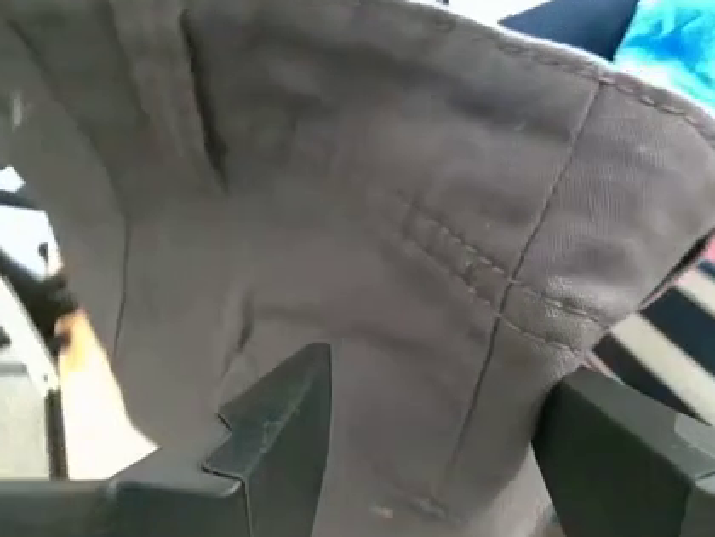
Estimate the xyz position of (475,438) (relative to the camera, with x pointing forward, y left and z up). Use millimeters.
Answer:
(104, -23, -33)

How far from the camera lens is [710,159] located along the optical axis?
77 millimetres

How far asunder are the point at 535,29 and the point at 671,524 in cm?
49.1

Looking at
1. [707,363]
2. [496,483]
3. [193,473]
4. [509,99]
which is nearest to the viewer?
[193,473]

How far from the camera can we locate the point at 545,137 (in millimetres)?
82

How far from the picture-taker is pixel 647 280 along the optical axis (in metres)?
0.086

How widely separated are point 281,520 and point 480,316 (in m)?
0.046

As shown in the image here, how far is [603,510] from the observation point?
0.074 m

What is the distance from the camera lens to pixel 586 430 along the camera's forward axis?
78 millimetres

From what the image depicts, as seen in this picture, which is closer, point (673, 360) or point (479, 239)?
point (479, 239)

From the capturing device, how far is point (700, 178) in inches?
3.08

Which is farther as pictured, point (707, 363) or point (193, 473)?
point (707, 363)

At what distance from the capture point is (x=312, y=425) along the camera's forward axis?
8.6 centimetres

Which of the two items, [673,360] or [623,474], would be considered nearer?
[623,474]

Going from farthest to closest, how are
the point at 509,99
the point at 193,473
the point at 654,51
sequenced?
the point at 654,51 > the point at 509,99 > the point at 193,473

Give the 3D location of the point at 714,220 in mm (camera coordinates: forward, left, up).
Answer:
(82, -55, 7)

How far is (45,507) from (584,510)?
72 millimetres

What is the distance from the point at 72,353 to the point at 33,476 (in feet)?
0.494

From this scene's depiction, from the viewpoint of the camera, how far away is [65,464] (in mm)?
581

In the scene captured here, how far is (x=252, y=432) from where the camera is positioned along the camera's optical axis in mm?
68

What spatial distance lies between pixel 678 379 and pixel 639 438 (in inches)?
14.55

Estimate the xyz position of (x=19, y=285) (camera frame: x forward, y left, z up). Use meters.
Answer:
(0.673, 0.407, -0.021)

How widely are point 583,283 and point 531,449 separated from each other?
0.034 meters
